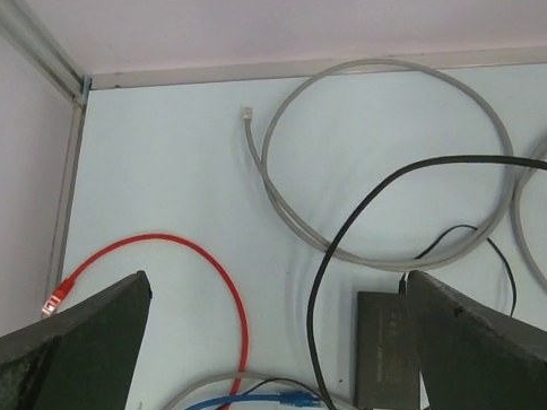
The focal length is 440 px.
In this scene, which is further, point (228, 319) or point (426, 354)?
point (228, 319)

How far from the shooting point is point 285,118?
0.530 metres

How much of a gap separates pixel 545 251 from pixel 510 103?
173 millimetres

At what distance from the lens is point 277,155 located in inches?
20.23

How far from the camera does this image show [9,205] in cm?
46.0

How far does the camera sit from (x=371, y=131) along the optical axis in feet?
1.673

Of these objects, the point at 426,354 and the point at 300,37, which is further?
the point at 300,37

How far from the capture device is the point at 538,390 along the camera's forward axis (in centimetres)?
7.2

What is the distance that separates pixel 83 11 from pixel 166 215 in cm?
23.1

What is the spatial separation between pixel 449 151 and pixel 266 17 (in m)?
0.247

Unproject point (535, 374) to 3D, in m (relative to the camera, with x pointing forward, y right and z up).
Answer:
(0.073, 0.044, -0.029)

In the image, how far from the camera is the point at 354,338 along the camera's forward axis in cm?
43.3

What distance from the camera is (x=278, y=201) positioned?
0.486 meters

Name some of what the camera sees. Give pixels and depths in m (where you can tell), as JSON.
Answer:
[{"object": "black cable", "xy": [446, 159]}, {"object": "small chunky black brick", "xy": [389, 346], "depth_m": 0.398}, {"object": "red cable", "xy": [222, 267]}, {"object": "blue cable", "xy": [217, 401]}]

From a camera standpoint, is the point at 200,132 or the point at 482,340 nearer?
the point at 482,340

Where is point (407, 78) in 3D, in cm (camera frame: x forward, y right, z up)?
(52.8, 15.7, 15.0)

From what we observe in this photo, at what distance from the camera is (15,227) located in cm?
46.6

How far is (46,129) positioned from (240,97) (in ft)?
0.764
